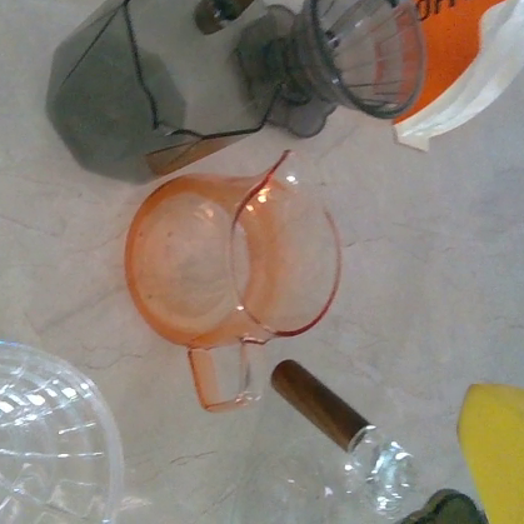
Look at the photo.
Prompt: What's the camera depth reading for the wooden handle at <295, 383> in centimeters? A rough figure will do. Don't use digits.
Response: twenty-eight centimetres

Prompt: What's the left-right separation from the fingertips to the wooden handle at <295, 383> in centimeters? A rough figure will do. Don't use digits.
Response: right by five centimetres

